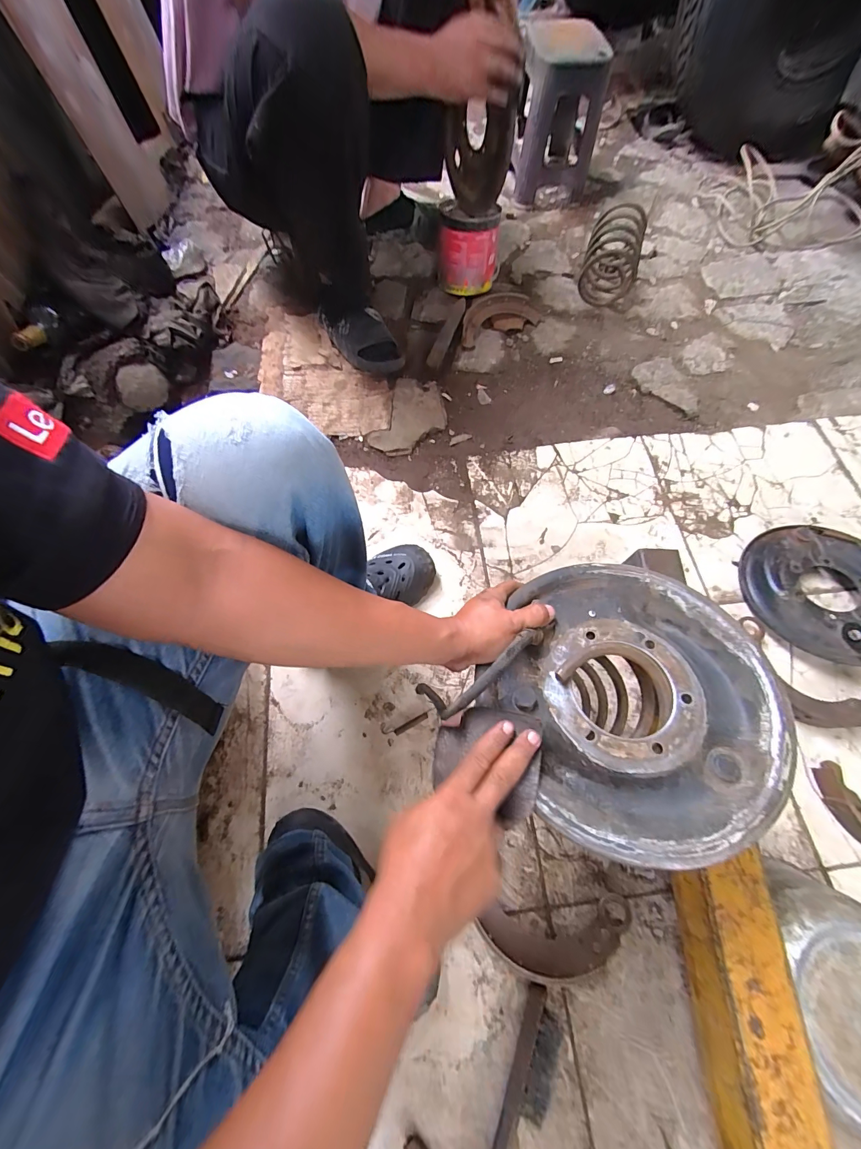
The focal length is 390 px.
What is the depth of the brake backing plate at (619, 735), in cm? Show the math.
Opposite edges: (480, 701), (789, 701)
True span across the view ~ 29.1 cm
Span in the image = 789 - 480 = 309 px
Distance from the camera = focal length * true span / span in the image = 390 * 29.1 / 309 = 36.7 cm
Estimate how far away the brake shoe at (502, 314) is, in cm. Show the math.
Opposite edges: (460, 341), (540, 312)
True span across the view ~ 22.4 cm
Span in the image = sqrt((540 - 460)**2 + (341 - 312)**2) = 85 px
Distance from the camera = focal length * true span / span in the image = 390 * 22.4 / 85 = 102.8 cm
